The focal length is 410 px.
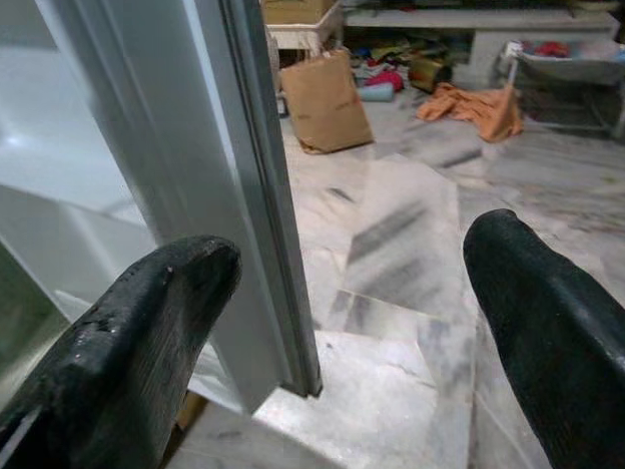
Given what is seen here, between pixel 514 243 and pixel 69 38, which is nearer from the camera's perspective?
pixel 514 243

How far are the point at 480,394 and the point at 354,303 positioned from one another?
1.156 ft

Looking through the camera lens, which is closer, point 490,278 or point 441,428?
point 490,278

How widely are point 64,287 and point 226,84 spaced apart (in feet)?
1.62

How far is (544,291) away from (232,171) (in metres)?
0.30

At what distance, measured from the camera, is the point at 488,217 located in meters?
0.10

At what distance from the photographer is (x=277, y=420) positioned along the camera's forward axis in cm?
84.2

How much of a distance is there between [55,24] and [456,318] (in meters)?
0.97

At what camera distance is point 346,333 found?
983 millimetres

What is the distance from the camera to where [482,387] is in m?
0.86

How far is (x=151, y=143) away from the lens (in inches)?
11.62

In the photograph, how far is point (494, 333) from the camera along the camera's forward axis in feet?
0.30

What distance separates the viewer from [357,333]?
0.98 metres

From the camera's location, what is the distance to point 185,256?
0.274 feet

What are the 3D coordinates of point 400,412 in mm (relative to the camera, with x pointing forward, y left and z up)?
(840, -182, -368)

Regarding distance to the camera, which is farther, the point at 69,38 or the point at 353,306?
the point at 353,306

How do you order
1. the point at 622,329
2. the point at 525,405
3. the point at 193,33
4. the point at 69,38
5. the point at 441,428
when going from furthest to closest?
the point at 441,428 → the point at 193,33 → the point at 69,38 → the point at 525,405 → the point at 622,329

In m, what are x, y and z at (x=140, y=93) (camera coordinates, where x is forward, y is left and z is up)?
(0.276, 0.117, 0.096)

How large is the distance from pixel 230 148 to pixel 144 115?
79mm

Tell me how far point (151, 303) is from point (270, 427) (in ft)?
2.82

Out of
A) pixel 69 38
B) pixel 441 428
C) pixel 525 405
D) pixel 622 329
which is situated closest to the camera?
pixel 622 329

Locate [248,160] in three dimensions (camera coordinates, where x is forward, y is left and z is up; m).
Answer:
(0.358, 0.056, 0.065)

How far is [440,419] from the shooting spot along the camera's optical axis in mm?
824
